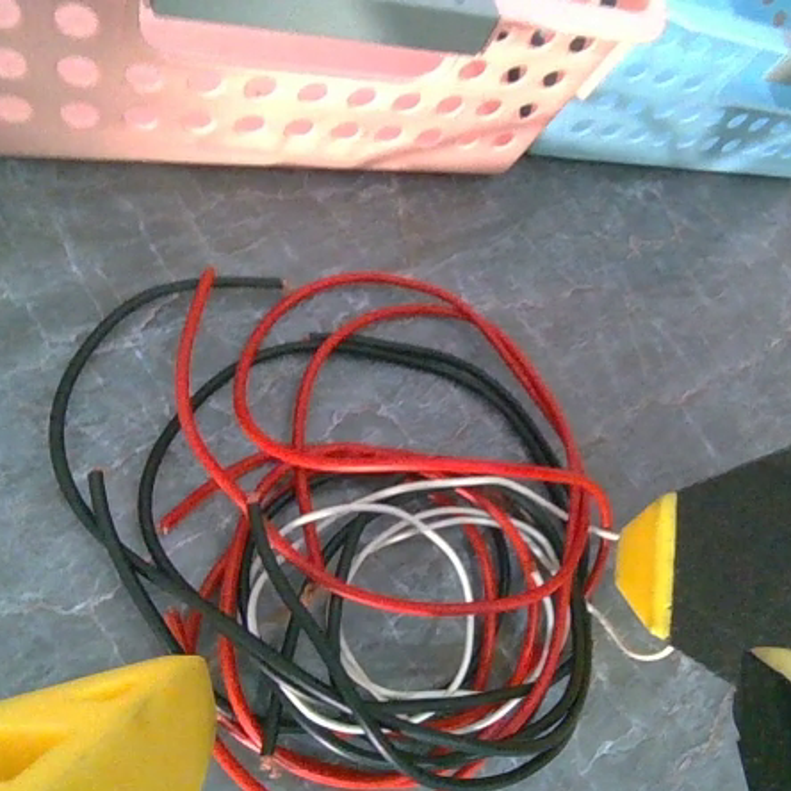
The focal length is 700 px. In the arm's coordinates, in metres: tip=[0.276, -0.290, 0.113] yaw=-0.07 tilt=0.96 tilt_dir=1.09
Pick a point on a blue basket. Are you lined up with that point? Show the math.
Blue basket: at (761, 88)
Going straight down, the gripper lands at: (296, 704)
Error right in the image ≈ 0.141 m
Error up in the image ≈ 0.214 m
Image right, in the arm's axes = (cos(yaw), sin(yaw)) = (cos(-0.07), sin(-0.07)) = (0.998, -0.070)
Image up, in the arm's axes = (-sin(yaw), cos(yaw)) = (0.070, 0.998)
Move = error right * image right + error up * image up = 0.141 * (0.998, -0.070) + 0.214 * (0.070, 0.998) = (0.156, 0.204) m
Target = tip + move = (0.276, -0.290) + (0.156, 0.204) = (0.432, -0.086) m
Length of the move = sqrt(0.156^2 + 0.204^2) = 0.257 m
Lined up (within 0.02 m)? 0.257 >= 0.02, so no
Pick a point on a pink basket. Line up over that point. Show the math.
Pink basket: at (97, 79)
Going straight down, the gripper lands at: (296, 704)
Error right in the image ≈ -0.068 m
Error up in the image ≈ 0.140 m
Image right, in the arm's axes = (cos(yaw), sin(yaw)) = (cos(-0.07), sin(-0.07)) = (0.998, -0.070)
Image up, in the arm's axes = (-sin(yaw), cos(yaw)) = (0.070, 0.998)
Move = error right * image right + error up * image up = -0.068 * (0.998, -0.070) + 0.140 * (0.070, 0.998) = (-0.058, 0.144) m
Target = tip + move = (0.276, -0.290) + (-0.058, 0.144) = (0.218, -0.146) m
Length of the move = sqrt((-0.058)^2 + 0.144^2) = 0.155 m
Lined up before the move (within 0.02 m)? 0.155 >= 0.02, so no
